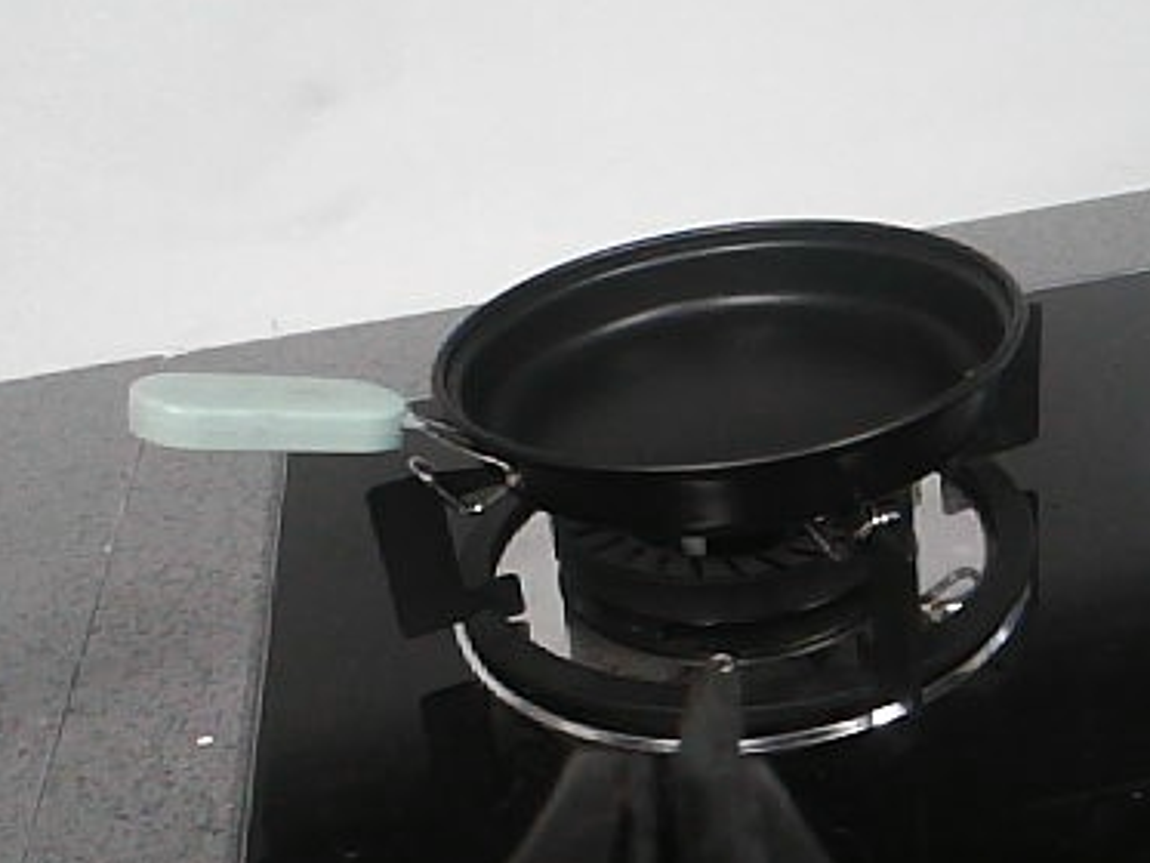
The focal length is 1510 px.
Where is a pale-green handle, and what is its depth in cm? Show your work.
Position in the image: (177, 408)
Opposite edges: (130, 408), (401, 418)
Apparent span = sqrt((401 - 130)^2 + (418 - 408)^2) = 271 px
Real span: about 6.1 cm
Distance = focal length * real span / apparent span = 1510 * 6.1 / 271 = 34.0 cm
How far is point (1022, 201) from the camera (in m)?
0.721
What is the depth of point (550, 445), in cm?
43.6
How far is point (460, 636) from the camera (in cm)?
44.8
